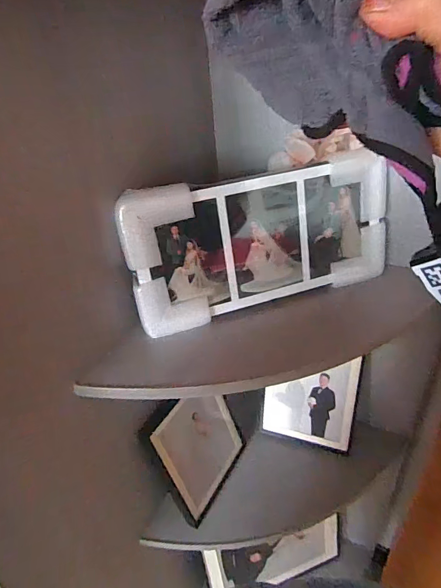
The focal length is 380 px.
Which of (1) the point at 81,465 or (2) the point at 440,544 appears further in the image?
(2) the point at 440,544

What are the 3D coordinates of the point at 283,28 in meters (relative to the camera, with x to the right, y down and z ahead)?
(0.032, -0.137, 0.189)

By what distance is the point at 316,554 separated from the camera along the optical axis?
3.770 feet

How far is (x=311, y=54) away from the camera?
193 millimetres

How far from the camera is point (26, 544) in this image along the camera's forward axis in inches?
20.22

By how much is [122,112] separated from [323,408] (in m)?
0.694

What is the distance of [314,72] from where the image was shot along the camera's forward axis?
0.198 meters

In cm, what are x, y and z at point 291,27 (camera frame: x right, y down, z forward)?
(3.6, -13.7, 18.8)

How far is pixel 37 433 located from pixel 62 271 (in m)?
0.220

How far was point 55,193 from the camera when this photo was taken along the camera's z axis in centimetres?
45.5

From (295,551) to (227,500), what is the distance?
465mm

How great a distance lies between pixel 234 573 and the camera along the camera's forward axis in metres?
1.031

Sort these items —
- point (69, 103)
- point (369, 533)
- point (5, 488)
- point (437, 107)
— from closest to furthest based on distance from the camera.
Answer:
1. point (437, 107)
2. point (69, 103)
3. point (5, 488)
4. point (369, 533)

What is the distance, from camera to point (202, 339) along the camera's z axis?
612 millimetres

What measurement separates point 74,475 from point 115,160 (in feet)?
1.507

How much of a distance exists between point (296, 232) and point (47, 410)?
434 millimetres

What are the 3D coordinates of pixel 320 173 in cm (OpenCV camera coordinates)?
(14.3, -17.3, 53.8)

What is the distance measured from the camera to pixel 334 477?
0.860 meters

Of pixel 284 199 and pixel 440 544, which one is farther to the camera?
pixel 440 544

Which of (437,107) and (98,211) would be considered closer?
(437,107)

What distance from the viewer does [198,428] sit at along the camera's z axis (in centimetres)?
76.3

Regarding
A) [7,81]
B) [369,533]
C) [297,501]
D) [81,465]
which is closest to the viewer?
[7,81]
